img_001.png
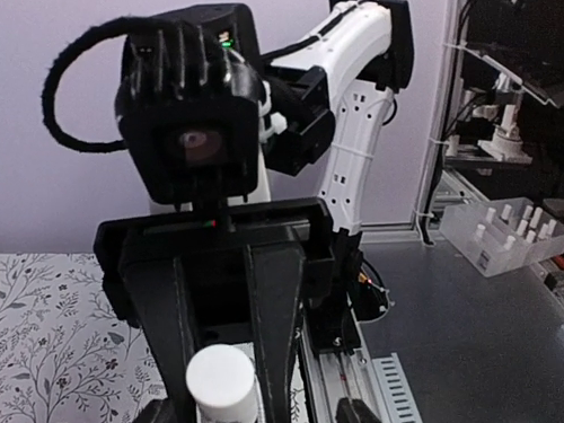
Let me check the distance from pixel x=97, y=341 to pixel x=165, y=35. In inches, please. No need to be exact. 20 inches.
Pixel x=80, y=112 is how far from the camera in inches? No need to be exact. 23 inches.
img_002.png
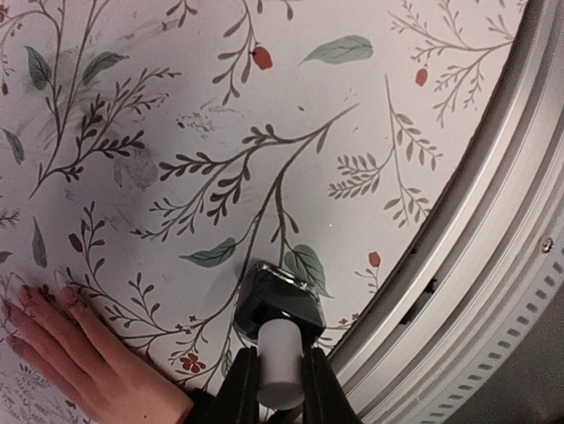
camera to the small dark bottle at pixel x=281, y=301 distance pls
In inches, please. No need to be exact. 4 inches.
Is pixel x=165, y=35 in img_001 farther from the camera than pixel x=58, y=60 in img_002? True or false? False.
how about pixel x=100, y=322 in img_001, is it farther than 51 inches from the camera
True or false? False.
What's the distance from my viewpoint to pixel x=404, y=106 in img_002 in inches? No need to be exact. 5 inches.
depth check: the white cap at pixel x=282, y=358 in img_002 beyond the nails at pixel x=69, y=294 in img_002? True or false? False.
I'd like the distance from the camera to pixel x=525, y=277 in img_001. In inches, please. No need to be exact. 26 inches.
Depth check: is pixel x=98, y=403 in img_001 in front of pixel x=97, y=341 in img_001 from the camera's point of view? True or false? True.
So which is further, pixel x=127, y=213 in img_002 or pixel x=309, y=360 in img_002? Pixel x=127, y=213 in img_002.
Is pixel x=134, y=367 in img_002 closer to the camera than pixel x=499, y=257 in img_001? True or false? True.
